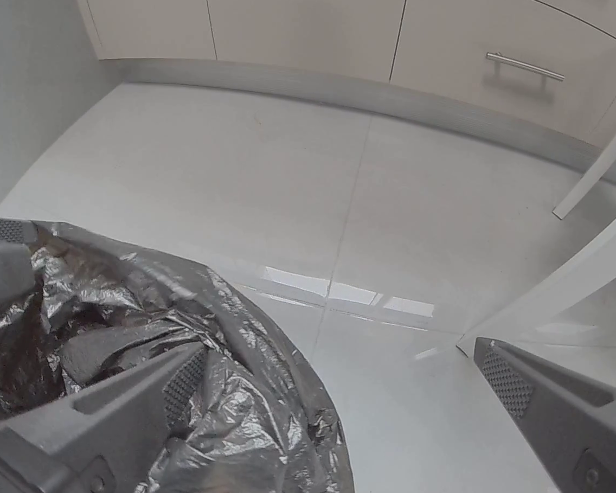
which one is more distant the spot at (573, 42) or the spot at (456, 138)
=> spot at (456, 138)
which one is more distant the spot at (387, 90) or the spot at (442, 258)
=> spot at (387, 90)
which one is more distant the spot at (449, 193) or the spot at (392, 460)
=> spot at (449, 193)
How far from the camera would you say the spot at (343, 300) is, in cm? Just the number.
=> 37.9
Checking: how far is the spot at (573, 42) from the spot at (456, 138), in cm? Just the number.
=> 31.8
